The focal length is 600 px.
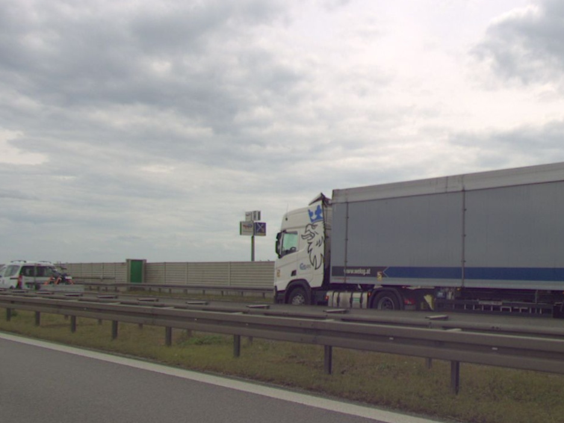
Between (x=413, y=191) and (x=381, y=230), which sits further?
(x=381, y=230)

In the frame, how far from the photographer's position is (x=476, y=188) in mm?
14726

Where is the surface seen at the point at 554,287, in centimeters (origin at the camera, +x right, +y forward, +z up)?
(617, 1285, -165)

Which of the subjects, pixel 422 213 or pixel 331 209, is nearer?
pixel 422 213

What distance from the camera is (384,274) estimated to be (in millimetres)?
18767

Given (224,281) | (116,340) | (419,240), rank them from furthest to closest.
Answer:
(224,281) → (419,240) → (116,340)

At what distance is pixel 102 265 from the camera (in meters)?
50.2

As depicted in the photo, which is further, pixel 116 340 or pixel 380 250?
pixel 380 250

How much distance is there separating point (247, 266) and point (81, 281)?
13975 mm

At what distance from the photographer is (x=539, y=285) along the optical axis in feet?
43.1

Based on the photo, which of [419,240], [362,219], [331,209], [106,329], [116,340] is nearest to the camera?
[116,340]

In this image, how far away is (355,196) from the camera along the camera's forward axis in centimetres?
1825

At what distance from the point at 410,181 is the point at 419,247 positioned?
1833 mm

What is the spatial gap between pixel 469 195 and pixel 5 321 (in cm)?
1293

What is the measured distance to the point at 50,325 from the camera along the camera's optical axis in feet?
51.0

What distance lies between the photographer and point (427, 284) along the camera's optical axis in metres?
15.6

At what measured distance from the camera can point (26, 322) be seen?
16.7 metres

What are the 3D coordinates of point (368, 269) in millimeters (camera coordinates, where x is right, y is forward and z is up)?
(2524, 17258, -1630)

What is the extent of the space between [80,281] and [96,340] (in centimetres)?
1437

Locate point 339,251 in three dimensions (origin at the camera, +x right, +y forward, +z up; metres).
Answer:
(1.78, 18.26, -1.18)

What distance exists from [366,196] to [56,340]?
30.3 ft

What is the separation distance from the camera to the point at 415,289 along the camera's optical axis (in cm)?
1886

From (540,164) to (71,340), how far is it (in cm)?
1076
